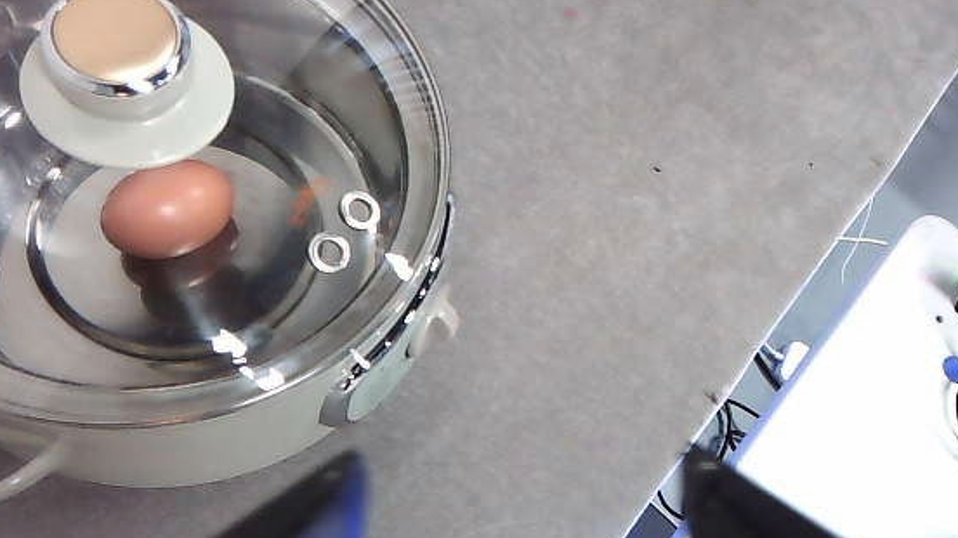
<question>how far ahead along the gripper direction is the reddish-brown egg at [167, 209]
Measure in cm. Use a full sentence.</question>
<answer>Ignoring sideways offset, the reddish-brown egg at [167, 209] is ahead of the fingertips along the gripper's axis by 23.0 cm.</answer>
<question>How far does the arm still need to advance before the fingertips are even with the pot at [216, 419]? Measure in cm. Use a full sentence.</question>
<answer>The along-axis distance from the fingertips to the pot at [216, 419] works out to 14.1 cm.</answer>
<question>Is the pot at [216, 419] positioned to the left or right of the gripper in this frame? Use a full sentence.</question>
<answer>To reach the pot at [216, 419], the hand has to go left.</answer>
<question>Is the reddish-brown egg at [167, 209] right of the gripper or left of it? Use a full sentence.</question>
<answer>Aligning the TCP with the reddish-brown egg at [167, 209] requires a shift to the left.</answer>
